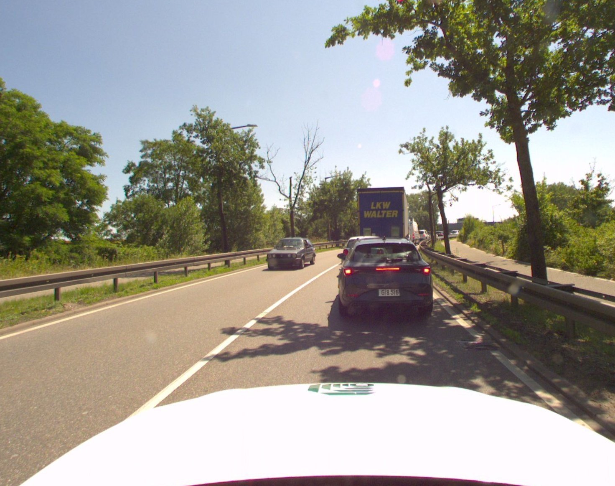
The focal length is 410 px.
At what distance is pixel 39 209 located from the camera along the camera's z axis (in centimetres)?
2256

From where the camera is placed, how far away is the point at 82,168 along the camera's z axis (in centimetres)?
2517

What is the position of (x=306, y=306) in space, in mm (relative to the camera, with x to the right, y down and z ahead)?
(5, 1332, 8787)

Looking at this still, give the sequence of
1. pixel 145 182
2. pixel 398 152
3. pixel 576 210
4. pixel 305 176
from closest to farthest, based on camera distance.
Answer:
1. pixel 398 152
2. pixel 576 210
3. pixel 305 176
4. pixel 145 182

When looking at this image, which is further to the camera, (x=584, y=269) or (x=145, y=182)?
(x=145, y=182)

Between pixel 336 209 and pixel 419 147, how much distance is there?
26145mm

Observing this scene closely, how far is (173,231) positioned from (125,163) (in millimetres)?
20455

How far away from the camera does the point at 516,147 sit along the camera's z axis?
7595mm

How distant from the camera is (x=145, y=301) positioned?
9.85 metres

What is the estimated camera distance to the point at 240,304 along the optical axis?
30.3 ft

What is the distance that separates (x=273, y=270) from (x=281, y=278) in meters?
3.52

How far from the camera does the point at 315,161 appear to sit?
3127 cm

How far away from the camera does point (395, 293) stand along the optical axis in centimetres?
677

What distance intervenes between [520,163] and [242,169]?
14.8m

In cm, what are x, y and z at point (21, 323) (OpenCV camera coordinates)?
(-485, 134, 733)

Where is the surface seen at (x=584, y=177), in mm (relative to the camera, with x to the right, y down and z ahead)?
(14840, -3440, 20538)

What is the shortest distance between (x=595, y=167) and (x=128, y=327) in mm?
21991

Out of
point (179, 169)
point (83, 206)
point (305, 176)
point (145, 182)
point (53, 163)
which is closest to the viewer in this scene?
point (53, 163)

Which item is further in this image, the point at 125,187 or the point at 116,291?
the point at 125,187

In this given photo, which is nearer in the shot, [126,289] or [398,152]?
[126,289]

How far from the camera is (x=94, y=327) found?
7.14m

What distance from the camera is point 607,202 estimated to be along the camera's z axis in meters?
19.2

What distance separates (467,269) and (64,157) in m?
24.0
